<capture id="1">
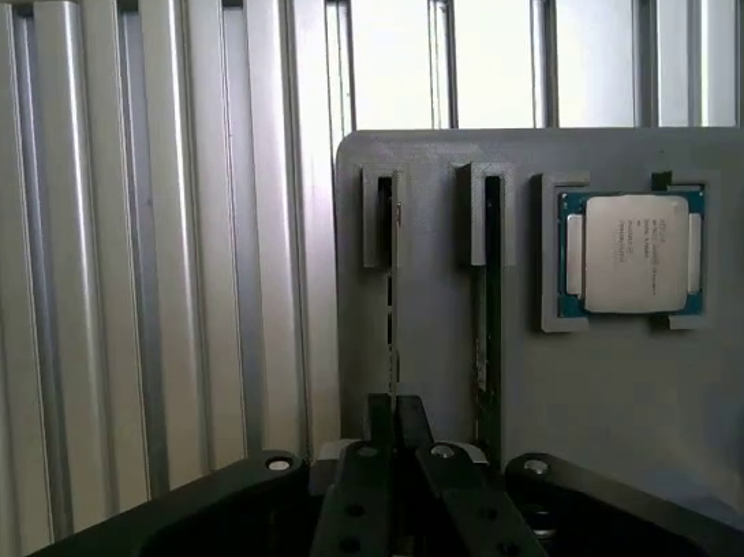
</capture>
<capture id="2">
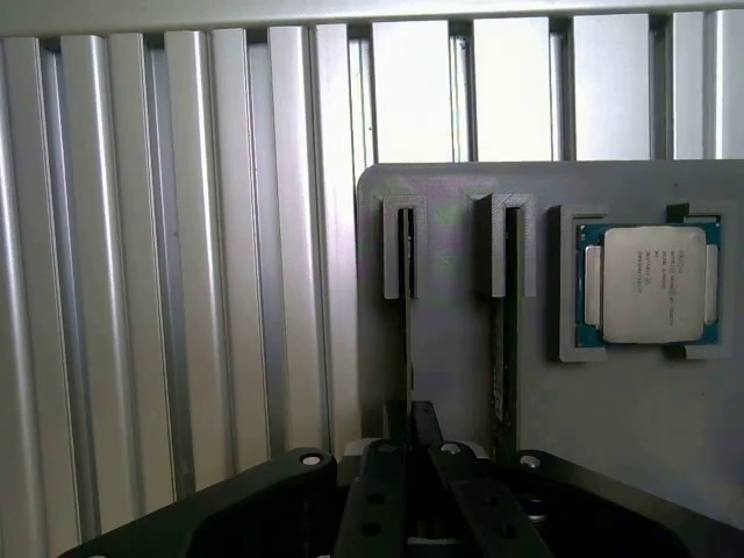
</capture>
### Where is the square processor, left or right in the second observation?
right

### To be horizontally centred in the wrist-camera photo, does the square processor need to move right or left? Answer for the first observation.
left

